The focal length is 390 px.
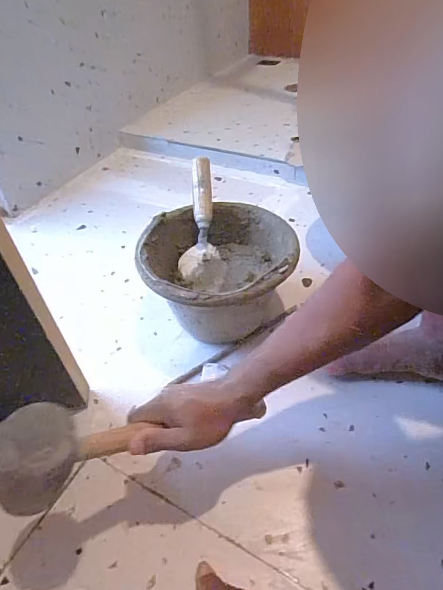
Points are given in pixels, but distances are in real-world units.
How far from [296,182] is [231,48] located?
0.942 meters

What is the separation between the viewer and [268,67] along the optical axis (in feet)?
5.305

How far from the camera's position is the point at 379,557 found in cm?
47.2

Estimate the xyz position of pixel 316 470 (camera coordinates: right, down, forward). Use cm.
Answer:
(12.4, 22.7, 53.5)

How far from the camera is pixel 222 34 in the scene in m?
1.486

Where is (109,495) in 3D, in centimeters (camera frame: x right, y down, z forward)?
(-14.4, 25.5, 52.5)

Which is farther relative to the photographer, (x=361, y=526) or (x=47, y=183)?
(x=47, y=183)

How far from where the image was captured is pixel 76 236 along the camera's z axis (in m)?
0.923

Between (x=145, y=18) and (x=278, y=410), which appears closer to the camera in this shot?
(x=278, y=410)

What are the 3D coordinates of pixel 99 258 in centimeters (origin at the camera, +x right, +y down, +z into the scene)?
(-27.2, -8.3, 86.0)

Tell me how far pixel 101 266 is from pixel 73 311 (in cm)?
13.0

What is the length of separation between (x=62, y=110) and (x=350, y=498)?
106.3 cm

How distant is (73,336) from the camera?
702 millimetres

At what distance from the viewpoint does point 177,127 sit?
1163 mm

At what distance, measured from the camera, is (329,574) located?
461mm

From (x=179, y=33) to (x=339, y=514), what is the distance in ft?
5.089

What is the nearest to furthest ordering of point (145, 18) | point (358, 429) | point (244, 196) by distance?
point (358, 429) < point (244, 196) < point (145, 18)

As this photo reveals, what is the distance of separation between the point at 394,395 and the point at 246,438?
228 millimetres

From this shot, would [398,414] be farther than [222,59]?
No

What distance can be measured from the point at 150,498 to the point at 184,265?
14.09 inches

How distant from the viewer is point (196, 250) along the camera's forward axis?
2.312ft

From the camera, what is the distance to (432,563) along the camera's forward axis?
464mm

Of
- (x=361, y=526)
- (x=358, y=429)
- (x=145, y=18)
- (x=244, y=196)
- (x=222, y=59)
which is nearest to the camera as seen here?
(x=361, y=526)
